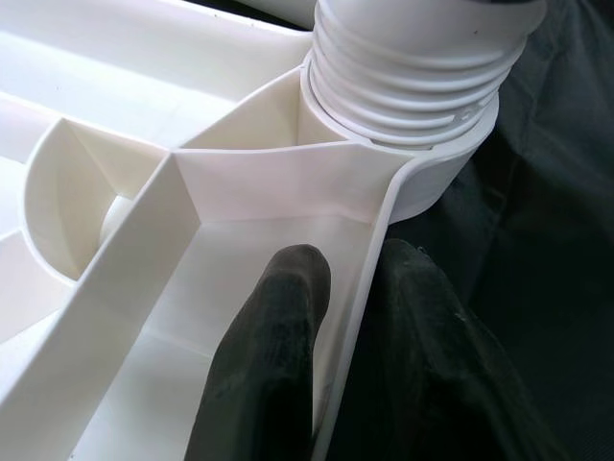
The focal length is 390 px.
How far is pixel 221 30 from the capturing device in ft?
0.484

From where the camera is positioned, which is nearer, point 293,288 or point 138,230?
point 293,288

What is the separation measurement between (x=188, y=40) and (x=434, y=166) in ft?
0.363

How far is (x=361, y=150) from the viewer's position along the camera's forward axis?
10.4 cm

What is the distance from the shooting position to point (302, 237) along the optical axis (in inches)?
5.38

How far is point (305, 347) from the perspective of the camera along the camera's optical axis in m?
0.062

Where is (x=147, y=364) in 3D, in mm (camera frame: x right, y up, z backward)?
(-50, -42, -119)

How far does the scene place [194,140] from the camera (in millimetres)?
121

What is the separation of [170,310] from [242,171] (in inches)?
2.05

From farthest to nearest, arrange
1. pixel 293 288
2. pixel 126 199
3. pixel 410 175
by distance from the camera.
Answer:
pixel 126 199, pixel 410 175, pixel 293 288

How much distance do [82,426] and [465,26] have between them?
0.433ft

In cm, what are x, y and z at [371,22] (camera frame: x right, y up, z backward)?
(1.3, 4.2, -7.9)

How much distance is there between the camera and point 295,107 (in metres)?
0.135

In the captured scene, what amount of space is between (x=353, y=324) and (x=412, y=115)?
0.171ft

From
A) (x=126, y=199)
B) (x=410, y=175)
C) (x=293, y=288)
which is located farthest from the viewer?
(x=126, y=199)

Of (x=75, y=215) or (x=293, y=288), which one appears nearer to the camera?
(x=293, y=288)

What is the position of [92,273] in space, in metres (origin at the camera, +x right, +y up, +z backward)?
(-0.054, -0.011, -0.096)

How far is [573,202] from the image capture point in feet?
0.489

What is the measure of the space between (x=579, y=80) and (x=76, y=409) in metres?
0.242

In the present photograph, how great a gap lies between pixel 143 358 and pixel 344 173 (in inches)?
3.29

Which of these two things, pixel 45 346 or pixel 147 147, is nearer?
pixel 45 346

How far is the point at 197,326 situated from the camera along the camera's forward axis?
0.411 ft

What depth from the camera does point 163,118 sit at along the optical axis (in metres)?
0.174
